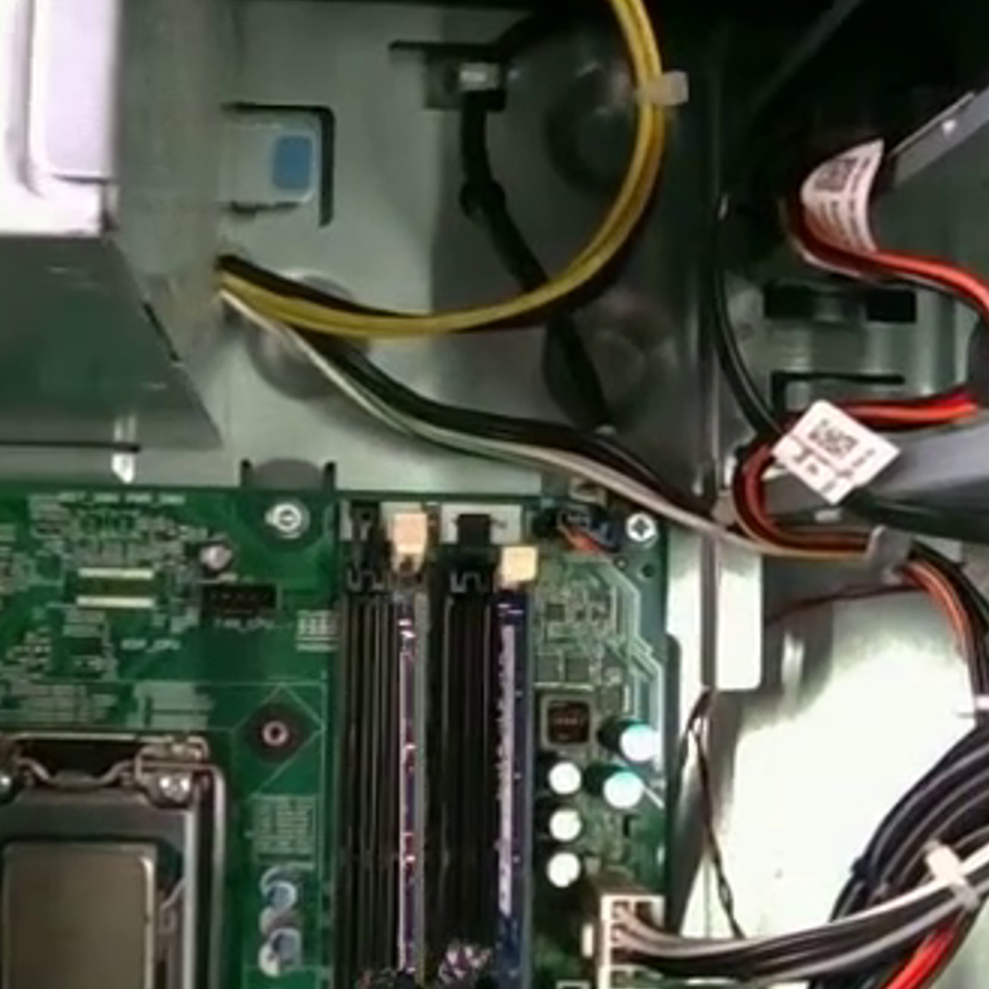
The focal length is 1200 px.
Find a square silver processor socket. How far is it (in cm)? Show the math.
Pixel: (82, 900)
Edge pixels: (1, 928), (154, 928)
Span in the image = 154 − 1 = 153 px
Real span ≈ 3.0 cm
Distance = focal length × real span / span in the image = 1200 × 3.0 / 153 = 23.5 cm
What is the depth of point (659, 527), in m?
0.246
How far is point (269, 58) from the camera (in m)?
0.259
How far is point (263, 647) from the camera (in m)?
0.243
